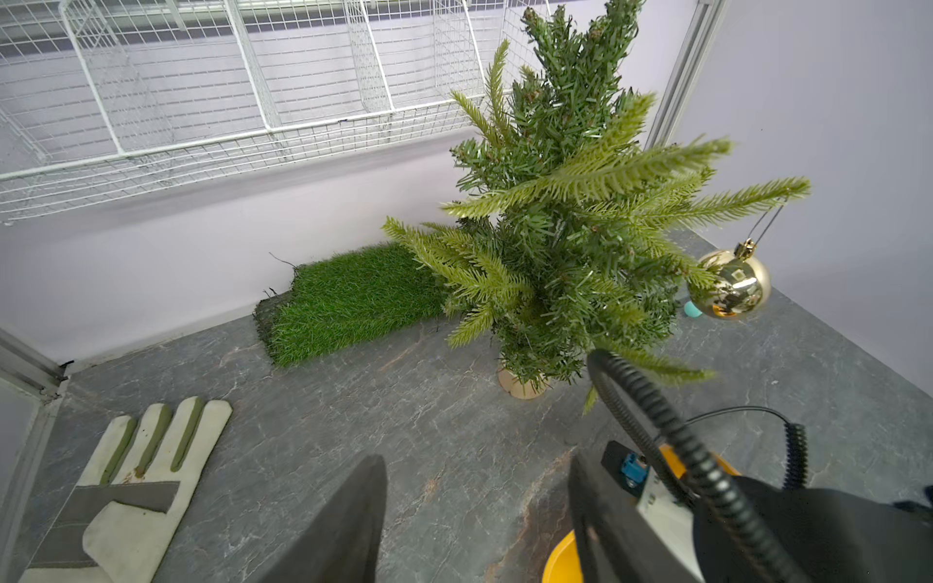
(1) The shiny gold bauble left of the gripper?
Solution: Nope.
(2) What forward distance along the gripper's pointing direction separates the fingertips from the shiny gold bauble? Reply in plain English.
Solution: Roughly 17 centimetres.
